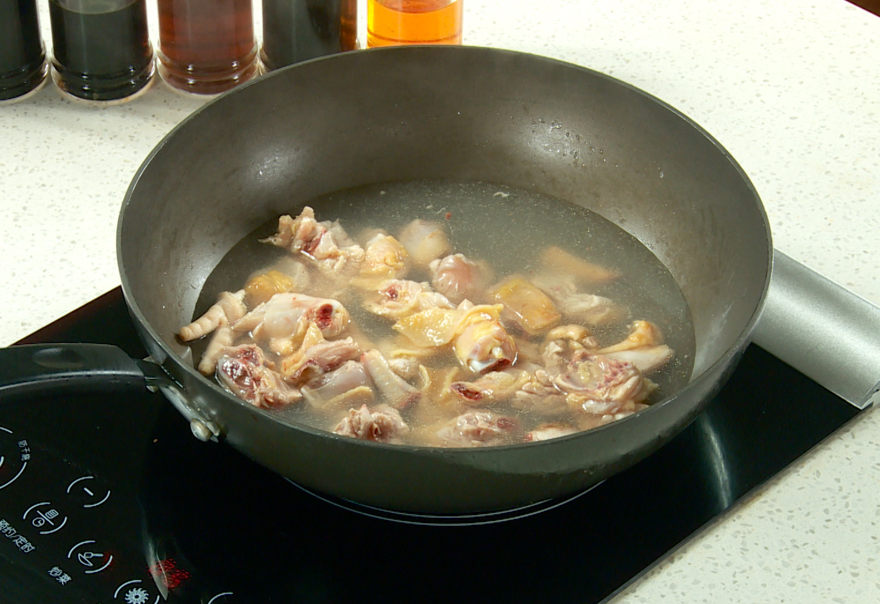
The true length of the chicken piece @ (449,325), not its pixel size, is 5.0 centimetres.
